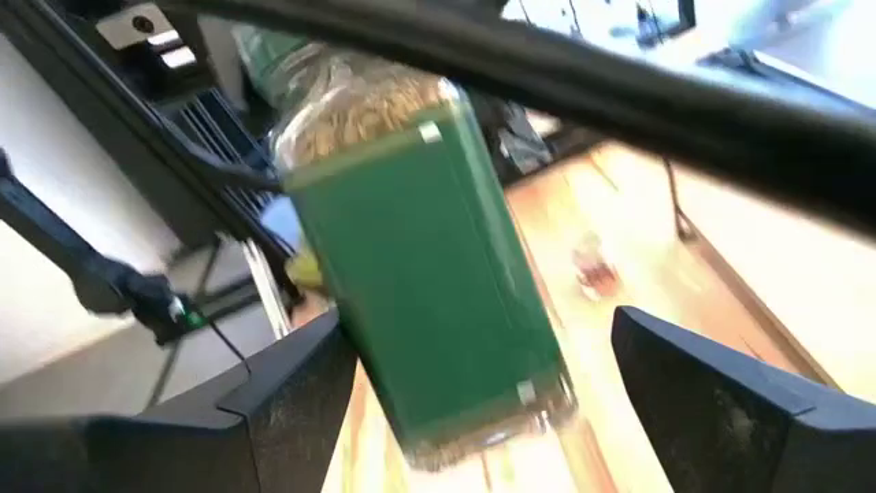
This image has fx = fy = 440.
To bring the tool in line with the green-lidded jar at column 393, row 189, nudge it left.
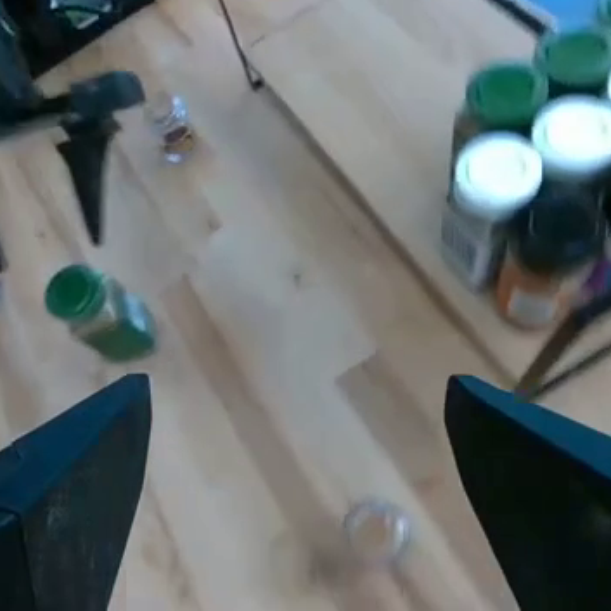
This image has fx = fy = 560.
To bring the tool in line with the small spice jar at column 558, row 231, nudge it right.
